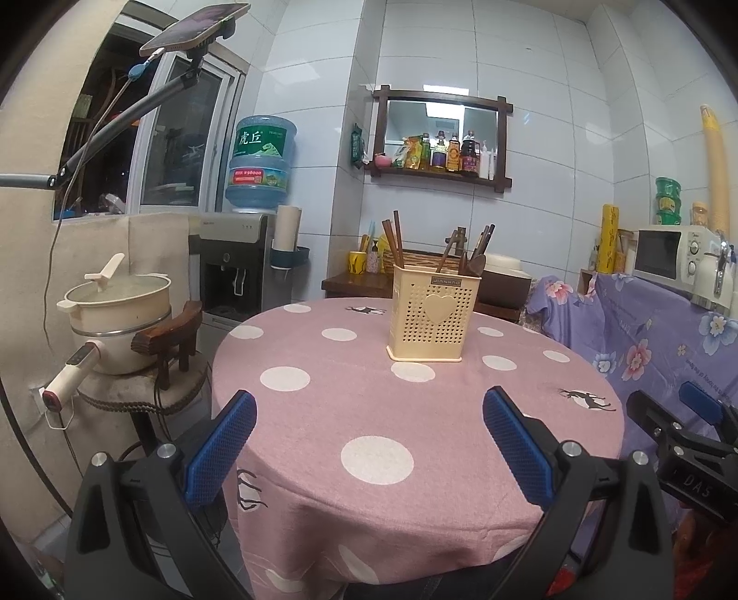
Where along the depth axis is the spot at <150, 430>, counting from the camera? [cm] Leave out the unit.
52.3
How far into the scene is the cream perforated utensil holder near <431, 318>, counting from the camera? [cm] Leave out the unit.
45.4
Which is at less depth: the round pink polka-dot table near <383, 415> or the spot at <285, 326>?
round pink polka-dot table near <383, 415>
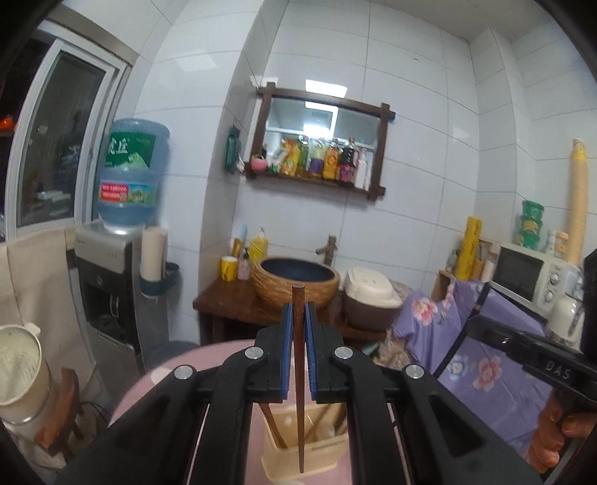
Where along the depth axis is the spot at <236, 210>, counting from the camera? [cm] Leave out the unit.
121.0
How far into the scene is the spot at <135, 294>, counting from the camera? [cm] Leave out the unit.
64.2
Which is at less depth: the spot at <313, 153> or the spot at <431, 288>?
spot at <313, 153>
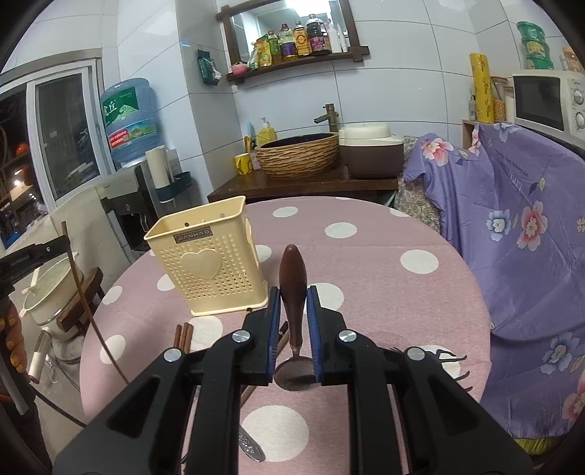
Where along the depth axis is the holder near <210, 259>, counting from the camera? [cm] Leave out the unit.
27.6
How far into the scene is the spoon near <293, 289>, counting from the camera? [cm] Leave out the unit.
11.8
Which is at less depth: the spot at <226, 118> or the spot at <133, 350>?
spot at <133, 350>
